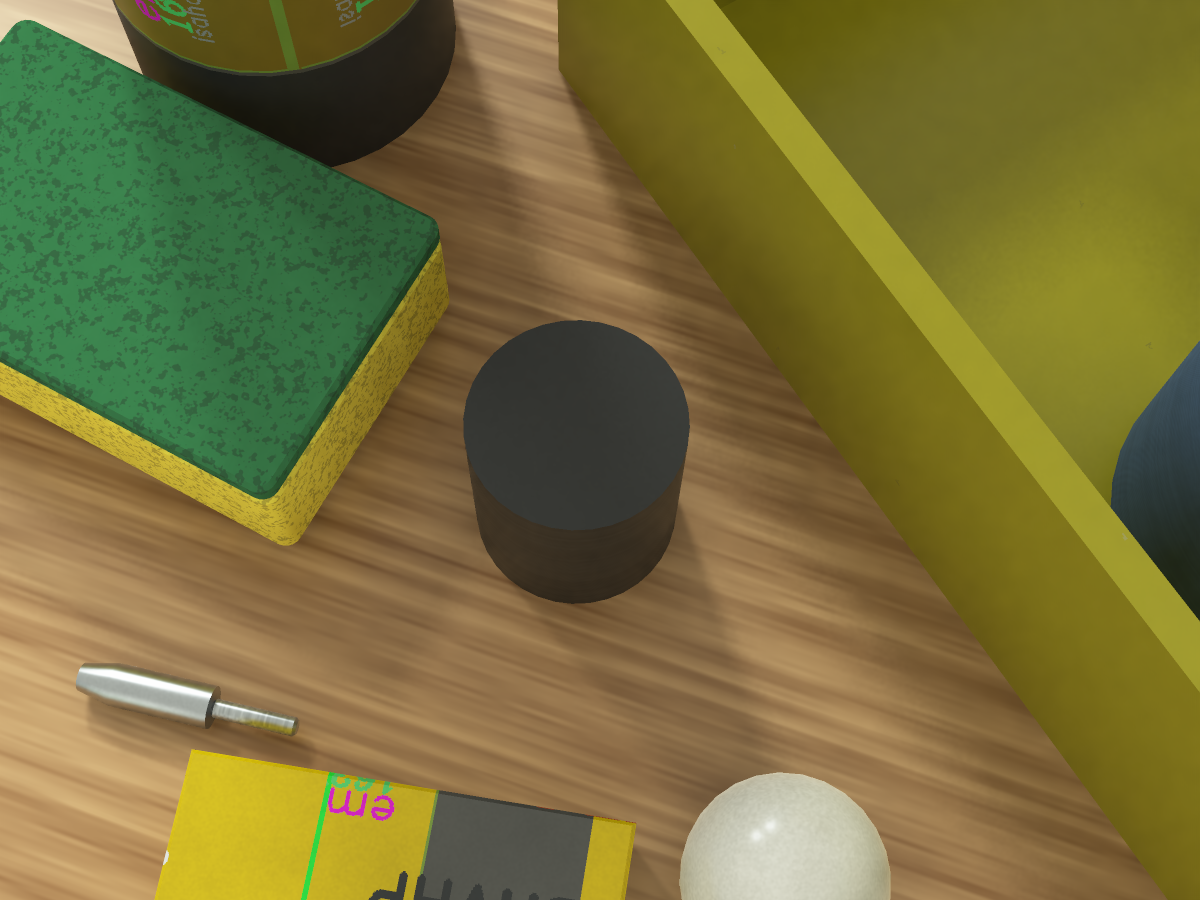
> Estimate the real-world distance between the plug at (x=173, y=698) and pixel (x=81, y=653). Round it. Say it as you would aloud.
three centimetres
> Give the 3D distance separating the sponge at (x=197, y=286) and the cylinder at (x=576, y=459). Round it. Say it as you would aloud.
nine centimetres
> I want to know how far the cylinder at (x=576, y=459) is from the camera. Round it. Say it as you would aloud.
thirty-three centimetres
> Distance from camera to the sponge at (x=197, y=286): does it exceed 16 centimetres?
yes
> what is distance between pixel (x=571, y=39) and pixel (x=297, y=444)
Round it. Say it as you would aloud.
twelve centimetres
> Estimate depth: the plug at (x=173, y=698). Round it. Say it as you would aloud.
thirty-five centimetres
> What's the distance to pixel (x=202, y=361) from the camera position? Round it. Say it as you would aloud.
thirty-five centimetres
